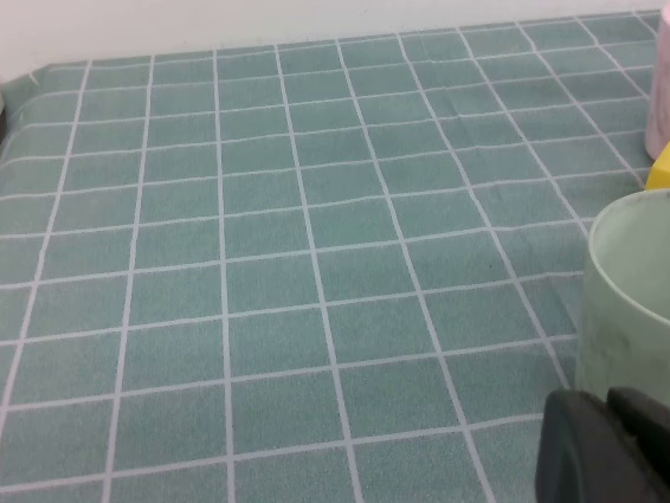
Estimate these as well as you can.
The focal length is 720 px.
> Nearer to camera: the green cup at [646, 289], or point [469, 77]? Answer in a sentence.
In this photo, of the green cup at [646, 289] and point [469, 77], the one closer to the camera is the green cup at [646, 289].
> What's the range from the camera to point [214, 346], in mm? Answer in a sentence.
Point [214, 346] lies at roughly 339 millimeters from the camera.
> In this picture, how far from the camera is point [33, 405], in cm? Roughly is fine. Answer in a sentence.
The camera sees point [33, 405] at a depth of 32 centimeters.
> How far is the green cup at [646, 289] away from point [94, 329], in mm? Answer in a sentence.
The distance separating the green cup at [646, 289] and point [94, 329] is roughly 251 millimeters.
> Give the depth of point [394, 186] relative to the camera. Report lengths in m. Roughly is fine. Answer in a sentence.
Point [394, 186] has a depth from the camera of 0.44 meters.
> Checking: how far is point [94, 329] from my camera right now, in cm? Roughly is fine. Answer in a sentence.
Point [94, 329] appears at a camera distance of 35 centimeters.
